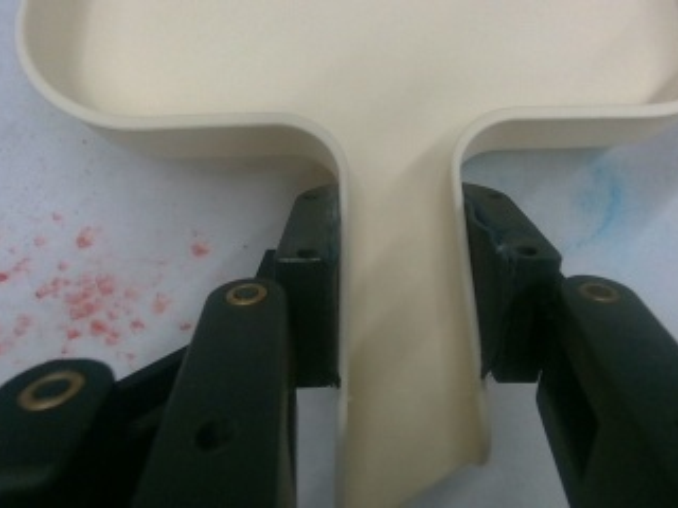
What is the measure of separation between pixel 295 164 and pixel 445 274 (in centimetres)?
5.6

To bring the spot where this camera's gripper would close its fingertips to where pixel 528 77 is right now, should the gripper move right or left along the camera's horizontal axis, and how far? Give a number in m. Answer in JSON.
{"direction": "right", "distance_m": 0.032}

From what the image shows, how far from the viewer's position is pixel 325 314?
0.075m

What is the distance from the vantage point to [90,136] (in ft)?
0.455

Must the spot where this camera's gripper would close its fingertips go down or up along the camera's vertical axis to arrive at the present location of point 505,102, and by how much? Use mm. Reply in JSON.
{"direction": "up", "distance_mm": 32}

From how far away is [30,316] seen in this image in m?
0.132

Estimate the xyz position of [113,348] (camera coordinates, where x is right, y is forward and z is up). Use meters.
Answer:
(-0.061, 0.129, -0.026)

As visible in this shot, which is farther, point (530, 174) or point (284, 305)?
point (530, 174)

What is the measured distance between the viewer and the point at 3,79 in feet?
0.472

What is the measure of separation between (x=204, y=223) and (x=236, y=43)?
48 mm

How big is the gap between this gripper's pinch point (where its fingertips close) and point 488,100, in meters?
0.039

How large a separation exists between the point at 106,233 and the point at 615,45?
142 millimetres

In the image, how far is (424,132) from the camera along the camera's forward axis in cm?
10.7

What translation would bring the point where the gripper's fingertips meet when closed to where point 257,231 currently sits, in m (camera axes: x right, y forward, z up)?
(-0.036, 0.024, 0.002)

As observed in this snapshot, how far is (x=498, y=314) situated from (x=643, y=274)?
0.241 ft

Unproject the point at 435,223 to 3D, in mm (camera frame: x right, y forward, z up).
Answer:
(22, 102, 7)

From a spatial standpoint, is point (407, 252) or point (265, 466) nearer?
point (265, 466)

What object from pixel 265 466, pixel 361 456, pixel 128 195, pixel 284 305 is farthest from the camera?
pixel 128 195

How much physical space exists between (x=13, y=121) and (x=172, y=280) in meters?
0.068

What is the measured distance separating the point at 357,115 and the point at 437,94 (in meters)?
0.020

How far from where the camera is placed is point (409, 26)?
4.84 inches

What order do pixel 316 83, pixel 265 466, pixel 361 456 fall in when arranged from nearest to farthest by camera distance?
pixel 265 466, pixel 361 456, pixel 316 83

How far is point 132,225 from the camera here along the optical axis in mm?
134

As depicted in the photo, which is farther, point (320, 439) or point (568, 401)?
point (320, 439)

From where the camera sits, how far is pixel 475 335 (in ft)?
0.286

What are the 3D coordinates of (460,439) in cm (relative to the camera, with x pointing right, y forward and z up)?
(2.4, 8.9, -3.7)

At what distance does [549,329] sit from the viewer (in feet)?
0.227
